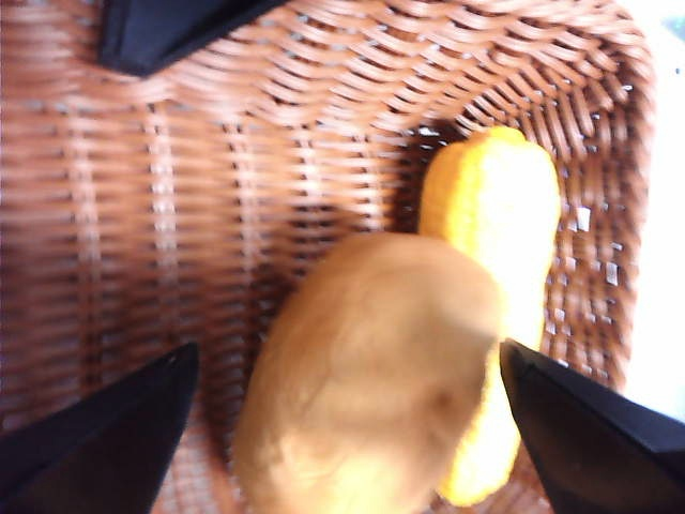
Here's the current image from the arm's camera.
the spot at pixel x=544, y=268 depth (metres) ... 0.195
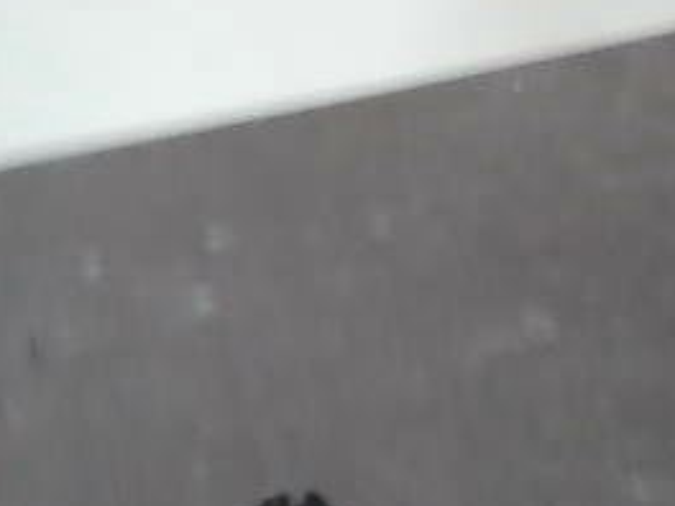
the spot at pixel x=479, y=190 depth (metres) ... 0.602
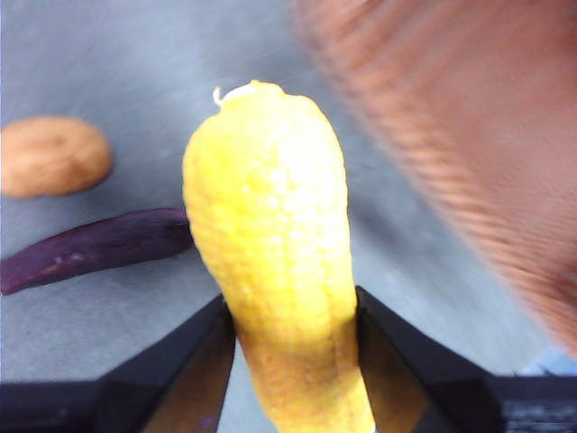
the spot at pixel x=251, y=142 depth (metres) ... 0.122
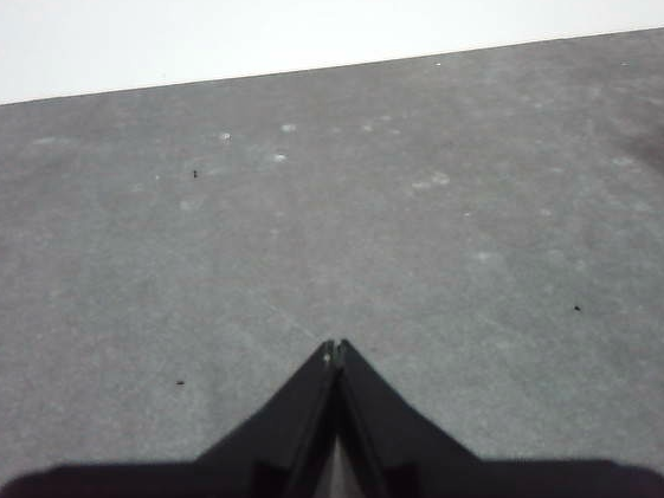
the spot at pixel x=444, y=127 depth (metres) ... 0.532
